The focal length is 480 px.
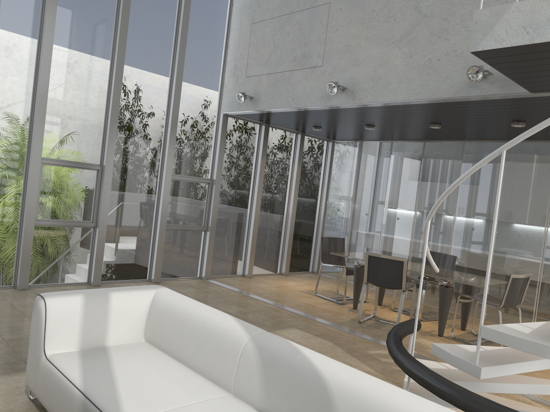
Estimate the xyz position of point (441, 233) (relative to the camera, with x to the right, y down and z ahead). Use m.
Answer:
(2.71, 0.45, 7.74)

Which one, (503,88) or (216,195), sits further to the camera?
(216,195)

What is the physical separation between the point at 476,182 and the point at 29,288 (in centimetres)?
647

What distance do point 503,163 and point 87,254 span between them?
18.2 feet

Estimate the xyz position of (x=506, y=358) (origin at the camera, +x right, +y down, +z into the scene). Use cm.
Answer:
(123, 81, 252)

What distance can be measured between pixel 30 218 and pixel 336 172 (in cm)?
559

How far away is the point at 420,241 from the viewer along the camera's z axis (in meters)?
7.96

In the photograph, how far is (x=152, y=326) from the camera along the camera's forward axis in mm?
3335

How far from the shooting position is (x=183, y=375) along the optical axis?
2824mm

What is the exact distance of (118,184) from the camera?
661 centimetres

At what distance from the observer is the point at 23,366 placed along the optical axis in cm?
361

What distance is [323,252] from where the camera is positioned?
294 inches

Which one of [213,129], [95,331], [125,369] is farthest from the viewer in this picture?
[213,129]

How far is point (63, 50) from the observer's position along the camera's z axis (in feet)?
19.5

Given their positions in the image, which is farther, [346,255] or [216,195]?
[216,195]

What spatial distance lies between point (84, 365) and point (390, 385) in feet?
5.82

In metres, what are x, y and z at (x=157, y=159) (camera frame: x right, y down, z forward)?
(-1.73, -0.69, 6.98)

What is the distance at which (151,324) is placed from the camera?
3345mm

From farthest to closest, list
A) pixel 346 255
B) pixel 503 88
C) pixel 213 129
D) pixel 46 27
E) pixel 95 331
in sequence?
pixel 213 129 > pixel 346 255 > pixel 46 27 > pixel 503 88 > pixel 95 331

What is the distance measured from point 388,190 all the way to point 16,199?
19.2 ft

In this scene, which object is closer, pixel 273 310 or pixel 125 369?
pixel 125 369

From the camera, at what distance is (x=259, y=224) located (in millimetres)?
8505

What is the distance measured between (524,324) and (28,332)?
159 inches
